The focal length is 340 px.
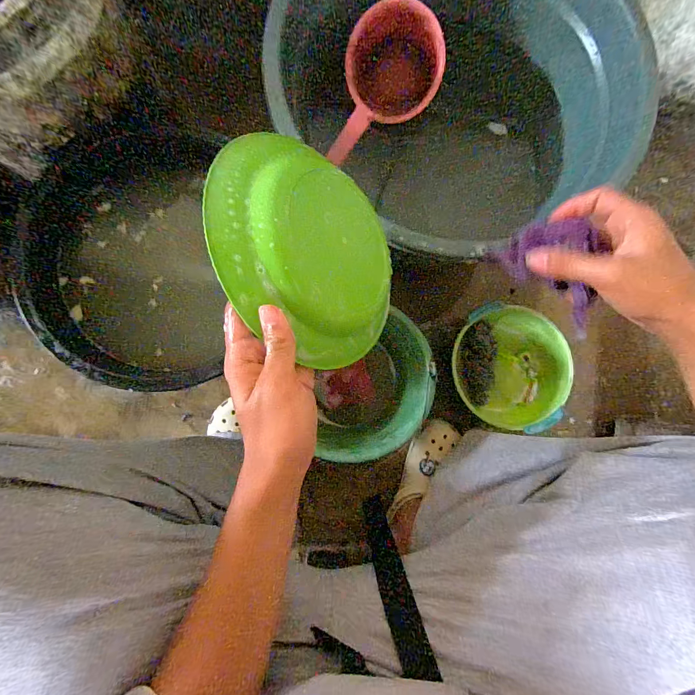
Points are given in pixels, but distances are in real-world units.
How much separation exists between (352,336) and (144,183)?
411 millimetres

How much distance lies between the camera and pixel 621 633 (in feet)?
0.958

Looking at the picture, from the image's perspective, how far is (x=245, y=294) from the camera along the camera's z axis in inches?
9.64

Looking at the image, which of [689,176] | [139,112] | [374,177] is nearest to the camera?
[139,112]

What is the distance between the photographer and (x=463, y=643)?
323 mm

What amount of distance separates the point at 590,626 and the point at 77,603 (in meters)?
0.417

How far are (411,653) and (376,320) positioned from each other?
321 millimetres

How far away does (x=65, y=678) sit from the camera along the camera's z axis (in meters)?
0.238

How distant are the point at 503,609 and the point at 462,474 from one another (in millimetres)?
200

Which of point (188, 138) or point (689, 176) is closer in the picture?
point (188, 138)

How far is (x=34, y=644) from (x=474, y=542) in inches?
14.82

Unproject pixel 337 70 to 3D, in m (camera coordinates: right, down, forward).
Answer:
(-0.015, -0.407, 0.500)

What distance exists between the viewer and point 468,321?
599 mm

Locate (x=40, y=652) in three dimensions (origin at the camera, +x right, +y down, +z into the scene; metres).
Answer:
(-0.207, 0.205, 0.230)

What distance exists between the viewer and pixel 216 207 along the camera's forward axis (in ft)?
0.782

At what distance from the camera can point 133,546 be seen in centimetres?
28.1

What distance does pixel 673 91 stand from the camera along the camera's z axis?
0.689m

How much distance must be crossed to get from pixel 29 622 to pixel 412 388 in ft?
1.491

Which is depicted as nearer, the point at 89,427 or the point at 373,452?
the point at 373,452

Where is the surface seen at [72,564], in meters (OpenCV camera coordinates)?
(-0.199, 0.157, 0.248)

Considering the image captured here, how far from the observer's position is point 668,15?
0.564 meters

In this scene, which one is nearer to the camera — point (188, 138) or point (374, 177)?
point (188, 138)

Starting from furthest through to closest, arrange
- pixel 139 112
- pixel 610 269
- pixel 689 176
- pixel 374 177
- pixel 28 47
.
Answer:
pixel 689 176 > pixel 374 177 > pixel 139 112 > pixel 28 47 > pixel 610 269
